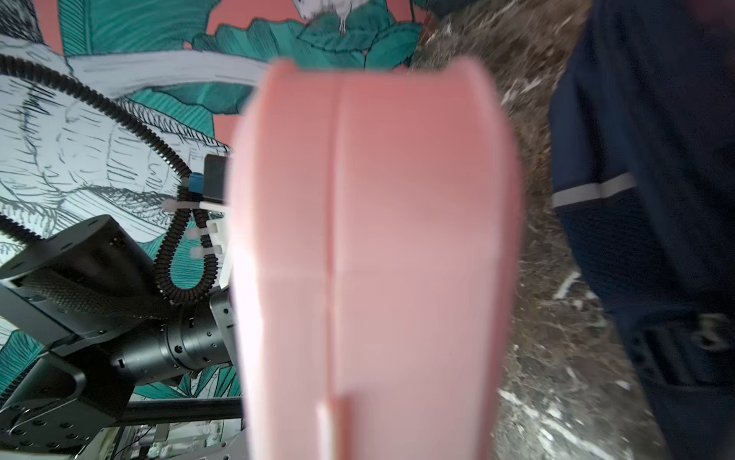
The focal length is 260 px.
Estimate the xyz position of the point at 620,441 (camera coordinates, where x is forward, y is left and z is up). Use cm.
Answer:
(16.5, -16.5, -12.3)

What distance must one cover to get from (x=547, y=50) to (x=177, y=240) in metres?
0.371

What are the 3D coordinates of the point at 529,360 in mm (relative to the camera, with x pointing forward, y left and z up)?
(220, -142, -99)

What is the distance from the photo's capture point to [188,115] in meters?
0.444

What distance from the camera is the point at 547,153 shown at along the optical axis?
0.243 metres

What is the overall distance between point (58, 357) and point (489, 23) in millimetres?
512

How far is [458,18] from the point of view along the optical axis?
1.338 feet

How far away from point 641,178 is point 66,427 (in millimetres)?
367

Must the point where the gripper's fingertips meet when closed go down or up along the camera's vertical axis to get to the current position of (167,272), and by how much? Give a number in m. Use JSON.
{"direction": "up", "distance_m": 0.029}

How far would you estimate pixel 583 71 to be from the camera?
0.627 ft

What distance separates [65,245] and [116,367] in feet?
0.249

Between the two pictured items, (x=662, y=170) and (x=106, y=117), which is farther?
(x=106, y=117)

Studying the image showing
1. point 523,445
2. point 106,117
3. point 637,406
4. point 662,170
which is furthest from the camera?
point 106,117

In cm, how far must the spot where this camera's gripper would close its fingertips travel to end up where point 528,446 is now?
20.5

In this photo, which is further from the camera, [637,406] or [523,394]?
[523,394]

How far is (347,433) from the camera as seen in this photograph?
6.1 centimetres

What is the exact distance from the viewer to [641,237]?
150 millimetres

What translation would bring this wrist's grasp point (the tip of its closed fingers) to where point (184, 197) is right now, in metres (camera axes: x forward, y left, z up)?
(0.067, 0.113, 0.073)

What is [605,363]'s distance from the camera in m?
0.178

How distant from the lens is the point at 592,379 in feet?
0.599

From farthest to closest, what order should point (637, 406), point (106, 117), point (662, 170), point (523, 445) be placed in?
point (106, 117) → point (523, 445) → point (637, 406) → point (662, 170)

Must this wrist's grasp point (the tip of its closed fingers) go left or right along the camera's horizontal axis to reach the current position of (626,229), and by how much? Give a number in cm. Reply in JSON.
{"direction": "right", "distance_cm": 15.9}

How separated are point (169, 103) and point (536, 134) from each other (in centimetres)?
53.7

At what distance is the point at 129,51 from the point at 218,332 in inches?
18.76

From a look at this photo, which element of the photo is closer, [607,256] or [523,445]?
[607,256]

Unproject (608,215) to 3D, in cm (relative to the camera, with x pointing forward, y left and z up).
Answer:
(16.5, -15.7, 1.3)

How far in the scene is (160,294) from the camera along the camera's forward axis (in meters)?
0.169
